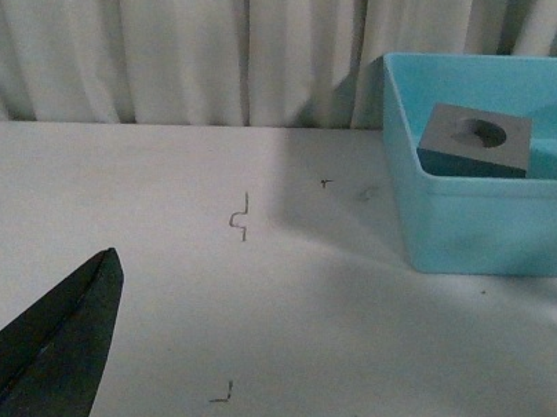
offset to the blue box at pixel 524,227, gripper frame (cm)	17.6 to the right, then 19.8 down, then 25.2 forward
